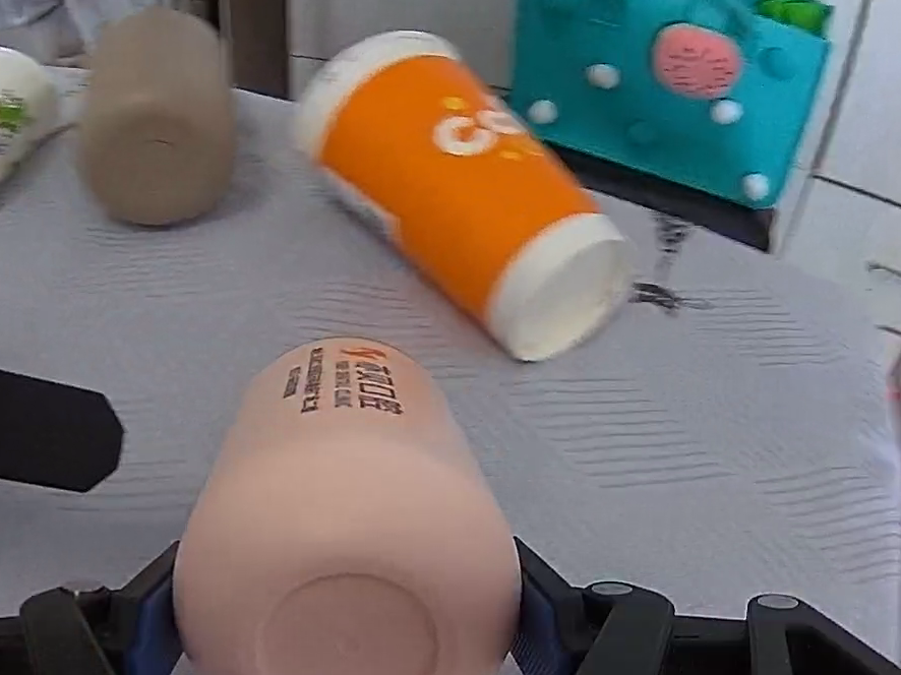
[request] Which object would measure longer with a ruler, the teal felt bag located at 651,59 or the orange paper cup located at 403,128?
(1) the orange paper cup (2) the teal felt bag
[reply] (2) the teal felt bag
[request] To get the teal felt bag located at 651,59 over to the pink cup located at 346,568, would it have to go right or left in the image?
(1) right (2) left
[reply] (2) left
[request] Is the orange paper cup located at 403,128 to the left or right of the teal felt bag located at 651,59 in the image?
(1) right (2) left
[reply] (2) left
